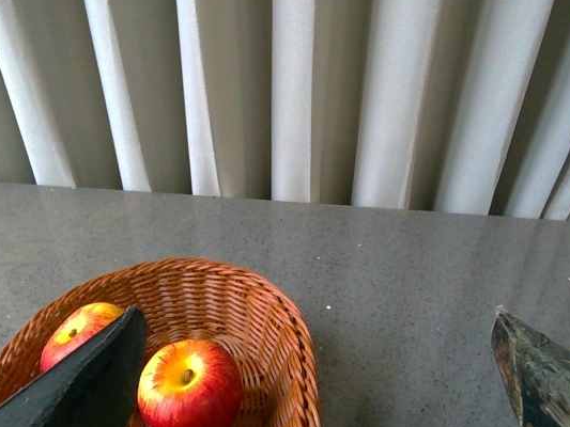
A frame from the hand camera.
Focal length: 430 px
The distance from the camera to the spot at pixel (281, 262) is 53.7 cm.
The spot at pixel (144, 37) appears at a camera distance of 60.0 cm.
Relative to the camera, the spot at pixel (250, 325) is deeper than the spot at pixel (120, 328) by 29.9 cm.
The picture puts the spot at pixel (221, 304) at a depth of 40.4 cm.
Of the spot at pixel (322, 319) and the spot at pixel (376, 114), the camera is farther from the spot at pixel (376, 114).
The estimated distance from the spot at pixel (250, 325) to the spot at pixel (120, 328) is 30.9 cm.
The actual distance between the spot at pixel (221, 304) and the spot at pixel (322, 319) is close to 11.1 cm.
